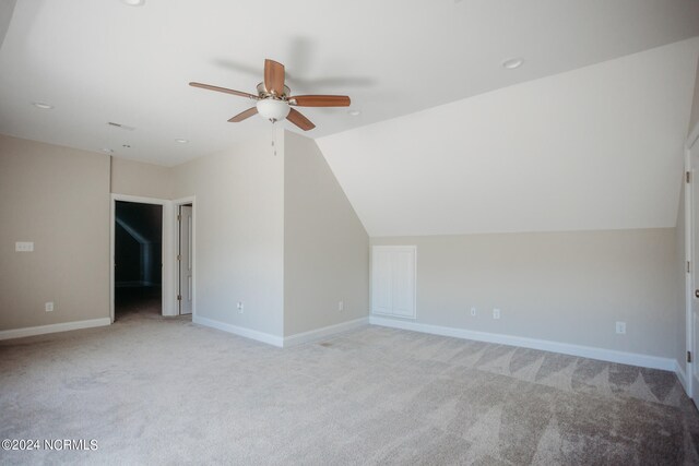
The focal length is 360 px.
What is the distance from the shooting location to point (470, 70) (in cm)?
284

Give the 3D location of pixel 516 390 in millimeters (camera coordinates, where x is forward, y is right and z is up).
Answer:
(2975, 1386, -1309)

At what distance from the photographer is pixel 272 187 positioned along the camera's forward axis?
438 centimetres

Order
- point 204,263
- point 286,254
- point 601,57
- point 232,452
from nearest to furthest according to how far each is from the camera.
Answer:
1. point 232,452
2. point 601,57
3. point 286,254
4. point 204,263

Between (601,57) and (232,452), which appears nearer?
(232,452)

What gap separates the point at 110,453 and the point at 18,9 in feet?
8.92

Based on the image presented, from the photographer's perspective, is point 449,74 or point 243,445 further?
point 449,74

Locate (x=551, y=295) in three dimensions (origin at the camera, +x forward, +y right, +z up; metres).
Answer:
(4.07, 2.30, -0.71)

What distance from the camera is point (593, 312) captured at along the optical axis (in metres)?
3.82

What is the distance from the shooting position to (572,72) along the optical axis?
2822 millimetres

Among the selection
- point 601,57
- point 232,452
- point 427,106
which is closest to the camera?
point 232,452

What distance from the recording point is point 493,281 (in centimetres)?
448

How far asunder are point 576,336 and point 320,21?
3.98 metres

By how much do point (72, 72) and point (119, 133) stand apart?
161 centimetres

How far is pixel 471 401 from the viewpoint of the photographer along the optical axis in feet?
9.07

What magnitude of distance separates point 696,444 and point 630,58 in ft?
8.51

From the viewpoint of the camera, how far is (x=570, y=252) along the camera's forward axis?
13.1ft

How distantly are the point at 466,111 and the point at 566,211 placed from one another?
157cm

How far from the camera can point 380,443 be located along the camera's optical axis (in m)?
2.17

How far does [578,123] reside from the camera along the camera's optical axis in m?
3.12

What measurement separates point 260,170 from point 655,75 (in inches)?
154

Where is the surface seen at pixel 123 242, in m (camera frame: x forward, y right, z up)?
(11.09, -7.00, -0.30)
